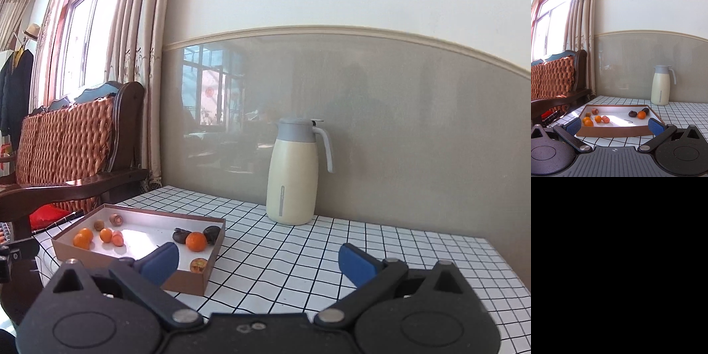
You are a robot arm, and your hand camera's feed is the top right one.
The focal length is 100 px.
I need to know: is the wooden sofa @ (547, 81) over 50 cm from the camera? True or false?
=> true
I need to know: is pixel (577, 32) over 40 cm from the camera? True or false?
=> true
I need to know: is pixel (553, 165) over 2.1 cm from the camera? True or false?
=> true
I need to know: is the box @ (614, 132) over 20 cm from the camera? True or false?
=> true
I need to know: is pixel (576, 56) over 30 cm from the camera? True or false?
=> true
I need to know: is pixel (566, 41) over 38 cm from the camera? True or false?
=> true
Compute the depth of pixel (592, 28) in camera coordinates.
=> 77.6 cm
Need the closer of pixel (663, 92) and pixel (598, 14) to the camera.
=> pixel (663, 92)
